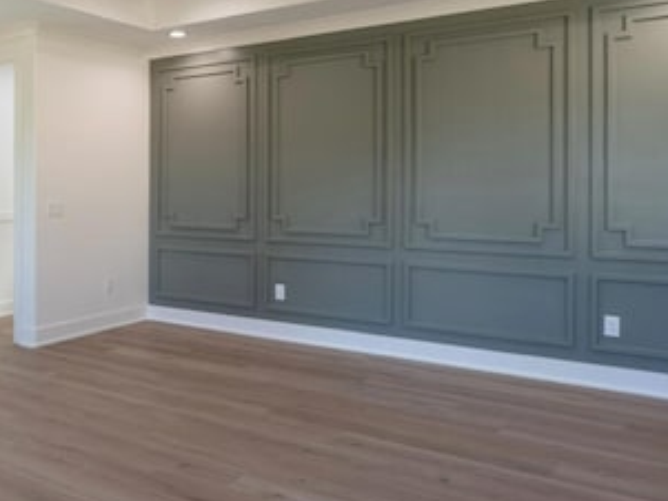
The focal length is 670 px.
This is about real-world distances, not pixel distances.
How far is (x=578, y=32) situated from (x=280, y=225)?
2.58m

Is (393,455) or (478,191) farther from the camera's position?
(478,191)

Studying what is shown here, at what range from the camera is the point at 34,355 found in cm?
480

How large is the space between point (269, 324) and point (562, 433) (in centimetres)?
256

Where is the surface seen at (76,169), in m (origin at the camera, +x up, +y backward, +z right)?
(0.68, -5.34, -2.18)

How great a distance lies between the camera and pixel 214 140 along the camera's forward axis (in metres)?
5.74

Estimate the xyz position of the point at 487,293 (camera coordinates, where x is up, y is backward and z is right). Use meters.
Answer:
(-0.27, -4.86, 1.01)

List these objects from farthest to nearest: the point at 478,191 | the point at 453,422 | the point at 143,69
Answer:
1. the point at 143,69
2. the point at 478,191
3. the point at 453,422

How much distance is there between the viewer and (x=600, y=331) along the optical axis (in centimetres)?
458

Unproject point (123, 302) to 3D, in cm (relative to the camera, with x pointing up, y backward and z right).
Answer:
(-48, -596, -194)

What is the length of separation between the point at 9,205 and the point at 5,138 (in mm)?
672

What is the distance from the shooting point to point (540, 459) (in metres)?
3.43

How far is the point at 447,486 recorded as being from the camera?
309 centimetres

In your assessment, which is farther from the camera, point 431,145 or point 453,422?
point 431,145

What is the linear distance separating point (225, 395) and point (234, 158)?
2.29 meters

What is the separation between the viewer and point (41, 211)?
5.02 meters

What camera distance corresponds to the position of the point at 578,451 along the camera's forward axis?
140 inches

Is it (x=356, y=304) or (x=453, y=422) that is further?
(x=356, y=304)

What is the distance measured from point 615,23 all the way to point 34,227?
14.2ft

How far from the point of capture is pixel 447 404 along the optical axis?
13.6 feet

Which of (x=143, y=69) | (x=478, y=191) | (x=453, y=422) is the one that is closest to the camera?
(x=453, y=422)

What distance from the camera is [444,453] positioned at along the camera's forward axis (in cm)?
344

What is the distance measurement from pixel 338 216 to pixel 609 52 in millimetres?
2150
